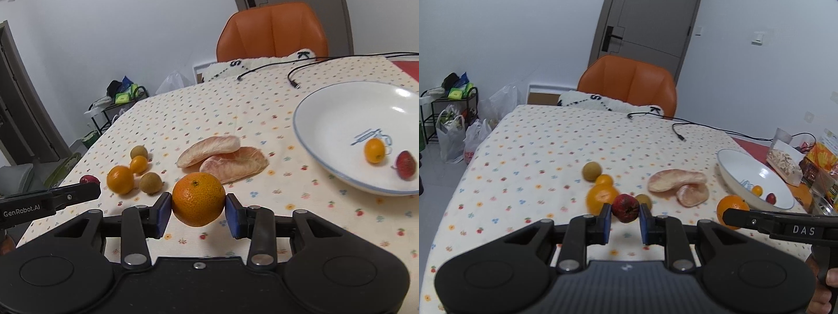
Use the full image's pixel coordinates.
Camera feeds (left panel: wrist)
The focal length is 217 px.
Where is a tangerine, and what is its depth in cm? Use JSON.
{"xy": [198, 199], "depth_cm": 12.9}
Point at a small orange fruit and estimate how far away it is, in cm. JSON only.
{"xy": [374, 150], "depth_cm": 15.9}
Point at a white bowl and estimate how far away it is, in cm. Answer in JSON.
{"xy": [324, 117], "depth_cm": 24.1}
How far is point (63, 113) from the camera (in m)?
2.395
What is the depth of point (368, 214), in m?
0.137
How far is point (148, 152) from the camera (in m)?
0.350
